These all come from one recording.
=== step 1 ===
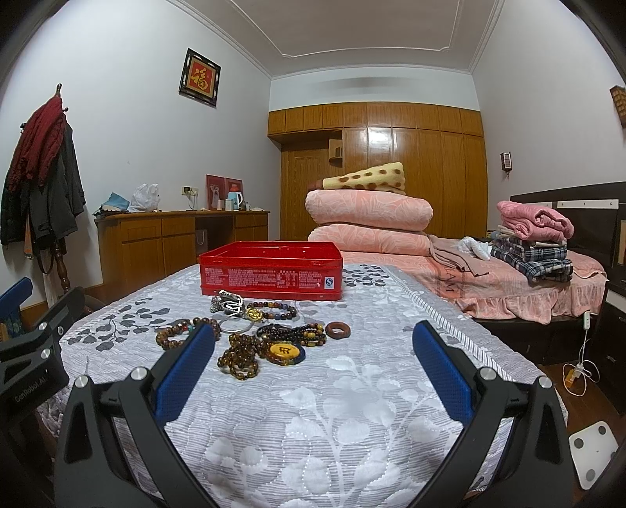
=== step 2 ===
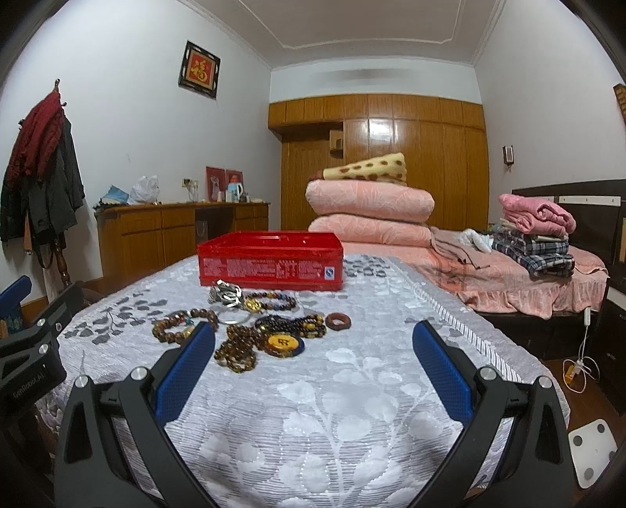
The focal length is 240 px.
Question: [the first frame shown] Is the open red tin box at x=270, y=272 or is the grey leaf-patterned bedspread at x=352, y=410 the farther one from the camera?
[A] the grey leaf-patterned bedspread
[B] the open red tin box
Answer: [B] the open red tin box

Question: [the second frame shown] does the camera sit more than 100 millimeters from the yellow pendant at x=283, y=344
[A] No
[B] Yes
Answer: [B] Yes

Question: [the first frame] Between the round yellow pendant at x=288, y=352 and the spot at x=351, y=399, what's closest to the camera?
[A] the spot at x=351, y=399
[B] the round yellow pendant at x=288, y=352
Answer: [A] the spot at x=351, y=399

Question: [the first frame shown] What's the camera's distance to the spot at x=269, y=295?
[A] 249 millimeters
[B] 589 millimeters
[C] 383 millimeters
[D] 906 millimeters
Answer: [C] 383 millimeters

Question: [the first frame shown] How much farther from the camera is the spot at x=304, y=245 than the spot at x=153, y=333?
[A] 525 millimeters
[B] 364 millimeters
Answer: [B] 364 millimeters

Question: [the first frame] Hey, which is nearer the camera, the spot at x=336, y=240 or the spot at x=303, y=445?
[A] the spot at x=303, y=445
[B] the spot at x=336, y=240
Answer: [A] the spot at x=303, y=445

